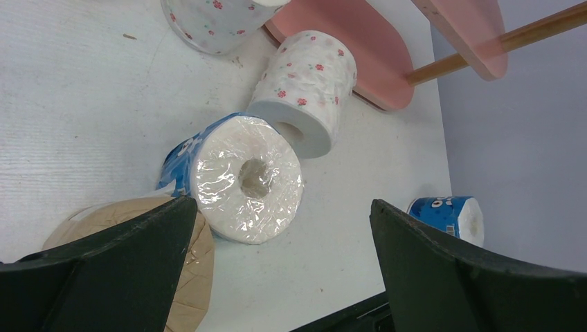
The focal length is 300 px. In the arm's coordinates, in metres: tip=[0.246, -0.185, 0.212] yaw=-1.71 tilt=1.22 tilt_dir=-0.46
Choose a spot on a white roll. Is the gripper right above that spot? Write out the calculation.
White roll: pixel (212, 23)
Going straight down, the gripper lands at: (157, 217)
Error right in the image ≈ 0.017 m
Error up in the image ≈ 0.195 m
Image right, in the arm's axes = (cos(yaw), sin(yaw)) = (cos(-1.71), sin(-1.71)) = (-0.139, -0.990)
Image up, in the arm's axes = (-sin(yaw), cos(yaw)) = (0.990, -0.139)
Move = error right * image right + error up * image up = 0.017 * (-0.139, -0.990) + 0.195 * (0.990, -0.139) = (0.191, -0.044) m
New position = tip + move = (0.246, -0.185) + (0.191, -0.044) = (0.437, -0.229) m
Distance to move = sqrt(0.191^2 + (-0.044)^2) = 0.196 m
Lined up (within 0.02 m)? 0.196 >= 0.02, so no
